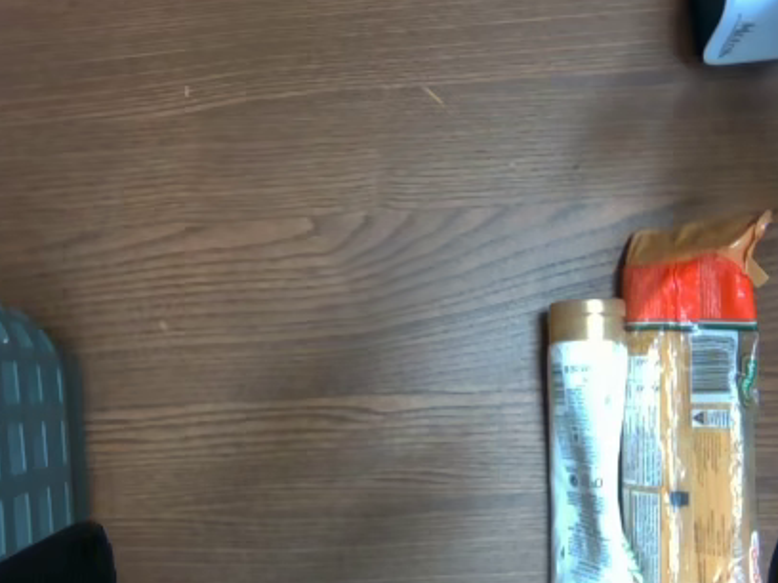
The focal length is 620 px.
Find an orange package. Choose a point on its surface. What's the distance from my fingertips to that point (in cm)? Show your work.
Where the fingertips would meet: pixel (426, 558), depth: about 9.5 cm
Orange package: pixel (693, 277), depth: about 36.9 cm
Ahead = object depth - fingertip depth = 36.9 - 9.5 = 27.4 cm
Right of the fingertips: about 15.7 cm
Down from the fingertips: about -7.1 cm
Total distance = sqrt(ahead^2 + right^2 + down^2) = sqrt(27.4^2 + 15.7^2 + (-7.1)^2) = 32.4 cm
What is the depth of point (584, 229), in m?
0.422
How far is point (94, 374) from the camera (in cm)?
41.7
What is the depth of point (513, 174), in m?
0.426
